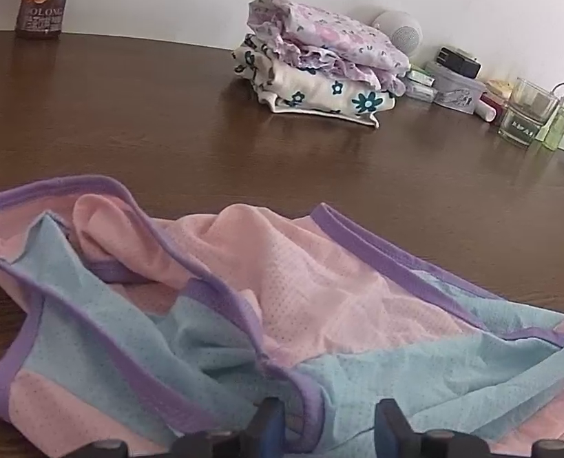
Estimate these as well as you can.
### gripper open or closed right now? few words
Open, fingers apart

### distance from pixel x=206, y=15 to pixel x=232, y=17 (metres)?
0.041 metres

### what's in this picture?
A crumpled pink and light blue garment with purple trim lies on a dark wooden table in front of the gripper, with a stack of folded patterned cloth and some small items behind it.

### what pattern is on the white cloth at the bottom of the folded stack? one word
Floral

